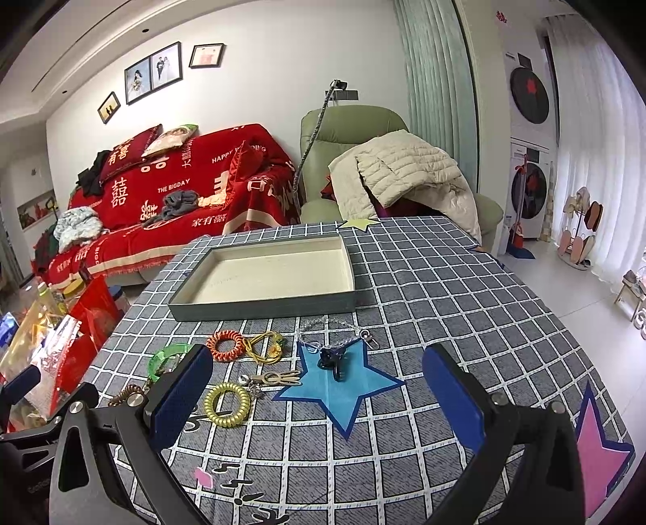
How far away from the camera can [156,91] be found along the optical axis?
4.708 feet

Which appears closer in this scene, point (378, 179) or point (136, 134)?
point (378, 179)

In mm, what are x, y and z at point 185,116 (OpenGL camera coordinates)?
(-1130, 1377, -1601)

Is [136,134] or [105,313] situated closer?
[105,313]

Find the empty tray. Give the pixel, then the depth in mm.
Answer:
(267, 279), 442 mm

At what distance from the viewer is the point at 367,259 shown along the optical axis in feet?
1.56

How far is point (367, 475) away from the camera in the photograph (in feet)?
0.51

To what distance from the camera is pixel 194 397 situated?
0.08 metres

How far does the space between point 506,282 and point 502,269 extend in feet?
0.16

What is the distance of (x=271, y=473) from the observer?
0.16m

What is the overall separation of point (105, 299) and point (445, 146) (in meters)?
1.81

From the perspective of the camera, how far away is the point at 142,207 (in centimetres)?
161.6

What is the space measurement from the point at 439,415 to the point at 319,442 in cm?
11.7

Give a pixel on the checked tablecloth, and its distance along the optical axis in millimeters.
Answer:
(444,291), 359 millimeters

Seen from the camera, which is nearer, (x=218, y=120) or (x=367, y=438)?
(x=367, y=438)

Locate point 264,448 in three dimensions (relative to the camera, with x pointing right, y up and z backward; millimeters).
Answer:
(-47, -160, -186)

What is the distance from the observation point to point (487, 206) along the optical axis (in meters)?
0.91

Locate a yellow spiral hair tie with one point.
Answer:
(226, 405)

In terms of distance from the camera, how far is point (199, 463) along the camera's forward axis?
0.547ft

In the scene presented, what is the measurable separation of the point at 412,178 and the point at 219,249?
64.3 centimetres
